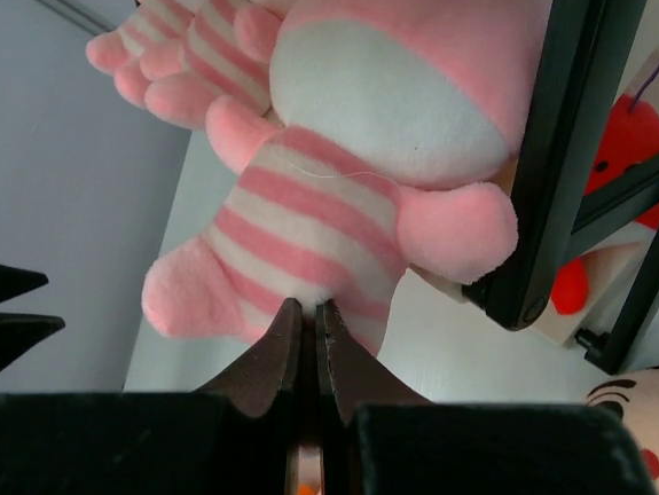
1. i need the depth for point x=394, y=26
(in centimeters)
13.0 centimeters
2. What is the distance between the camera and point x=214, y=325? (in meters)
0.151 meters
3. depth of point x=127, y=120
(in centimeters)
89.4 centimeters
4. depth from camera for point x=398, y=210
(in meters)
0.140 meters
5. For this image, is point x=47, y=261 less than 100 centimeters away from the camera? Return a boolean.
True
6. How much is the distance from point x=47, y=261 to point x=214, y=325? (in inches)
30.8 inches
